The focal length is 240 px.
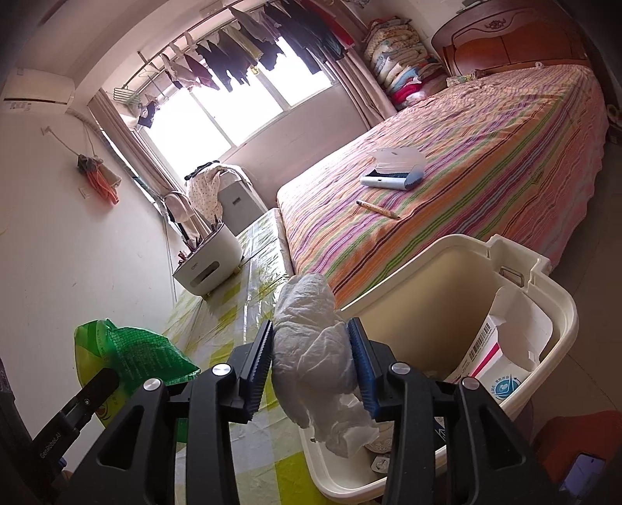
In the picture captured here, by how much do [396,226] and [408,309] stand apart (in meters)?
0.12

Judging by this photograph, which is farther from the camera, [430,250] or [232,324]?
[232,324]

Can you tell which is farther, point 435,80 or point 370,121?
point 370,121

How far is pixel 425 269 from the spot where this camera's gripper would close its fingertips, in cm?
15.2

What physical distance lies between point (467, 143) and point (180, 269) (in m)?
0.74

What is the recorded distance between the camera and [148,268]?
3.690 ft

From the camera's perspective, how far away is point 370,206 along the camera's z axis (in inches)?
15.11

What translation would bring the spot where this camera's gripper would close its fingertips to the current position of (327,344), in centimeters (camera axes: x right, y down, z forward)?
(0.6, -0.3, -3.2)

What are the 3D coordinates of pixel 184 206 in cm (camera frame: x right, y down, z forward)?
(-95.5, -44.1, 159.4)

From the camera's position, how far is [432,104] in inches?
40.56

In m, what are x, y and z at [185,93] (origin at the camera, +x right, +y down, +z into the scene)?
(-1.506, -2.048, 2.026)

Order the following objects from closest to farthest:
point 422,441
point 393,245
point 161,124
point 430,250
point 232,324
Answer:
point 422,441 → point 430,250 → point 393,245 → point 232,324 → point 161,124

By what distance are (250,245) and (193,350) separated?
43.3 cm

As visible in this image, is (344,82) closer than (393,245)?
No

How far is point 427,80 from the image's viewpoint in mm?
1604

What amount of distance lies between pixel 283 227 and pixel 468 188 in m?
0.61

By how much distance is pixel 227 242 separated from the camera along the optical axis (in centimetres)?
60.8

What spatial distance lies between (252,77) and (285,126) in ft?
2.56

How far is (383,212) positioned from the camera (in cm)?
34.4

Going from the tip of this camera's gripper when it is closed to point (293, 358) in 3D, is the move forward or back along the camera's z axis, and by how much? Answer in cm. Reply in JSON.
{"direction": "back", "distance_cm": 3.4}

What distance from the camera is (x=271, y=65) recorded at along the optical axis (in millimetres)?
1800

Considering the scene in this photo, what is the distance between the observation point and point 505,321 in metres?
0.14

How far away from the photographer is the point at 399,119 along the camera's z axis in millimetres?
1125

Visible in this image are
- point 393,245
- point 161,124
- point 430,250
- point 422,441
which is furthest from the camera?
point 161,124

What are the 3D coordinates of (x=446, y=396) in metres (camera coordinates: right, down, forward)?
(0.046, 0.045, 0.062)

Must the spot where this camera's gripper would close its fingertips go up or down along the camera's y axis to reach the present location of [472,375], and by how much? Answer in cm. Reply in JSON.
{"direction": "down", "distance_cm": 4.9}

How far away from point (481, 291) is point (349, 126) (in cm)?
287.7
